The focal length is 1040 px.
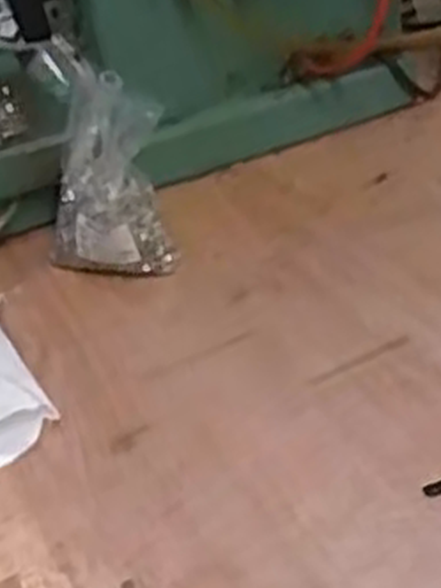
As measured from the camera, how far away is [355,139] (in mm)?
733

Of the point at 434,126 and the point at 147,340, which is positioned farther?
the point at 434,126

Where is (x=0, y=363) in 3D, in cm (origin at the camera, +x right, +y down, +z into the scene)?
(-11.5, 3.6, 56.1)

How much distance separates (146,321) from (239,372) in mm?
72

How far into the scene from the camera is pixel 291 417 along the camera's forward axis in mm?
525

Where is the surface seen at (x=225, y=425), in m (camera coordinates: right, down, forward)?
(0.003, 0.065, 0.529)

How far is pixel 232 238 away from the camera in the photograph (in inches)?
25.33

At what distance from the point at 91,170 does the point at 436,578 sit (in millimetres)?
303

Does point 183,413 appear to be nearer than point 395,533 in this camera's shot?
No

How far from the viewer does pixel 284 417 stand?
52.6 cm

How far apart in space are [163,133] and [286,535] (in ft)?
1.033

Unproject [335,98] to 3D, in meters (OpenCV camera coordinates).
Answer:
(0.081, -0.138, 0.721)

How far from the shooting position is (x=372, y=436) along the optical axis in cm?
50.9

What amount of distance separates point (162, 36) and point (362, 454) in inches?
12.11

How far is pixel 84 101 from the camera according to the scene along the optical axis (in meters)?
0.609

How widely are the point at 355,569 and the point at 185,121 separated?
0.345 meters

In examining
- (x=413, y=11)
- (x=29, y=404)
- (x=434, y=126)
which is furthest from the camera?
(x=413, y=11)

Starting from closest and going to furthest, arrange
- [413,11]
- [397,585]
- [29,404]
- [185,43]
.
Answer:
1. [397,585]
2. [29,404]
3. [185,43]
4. [413,11]

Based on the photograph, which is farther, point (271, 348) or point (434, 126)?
point (434, 126)

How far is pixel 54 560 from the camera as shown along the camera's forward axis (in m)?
0.476

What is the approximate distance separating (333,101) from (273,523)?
1.138 feet

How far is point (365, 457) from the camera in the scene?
498mm

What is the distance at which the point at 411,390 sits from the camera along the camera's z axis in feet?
1.749
